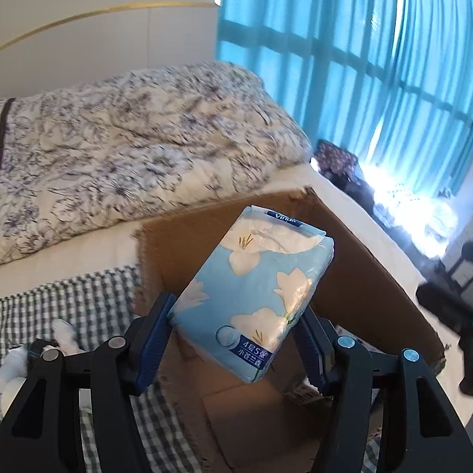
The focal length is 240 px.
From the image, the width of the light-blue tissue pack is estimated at 4.5 centimeters.
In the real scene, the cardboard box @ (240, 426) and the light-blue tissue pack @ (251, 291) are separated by 23.7 centimeters, point to point.
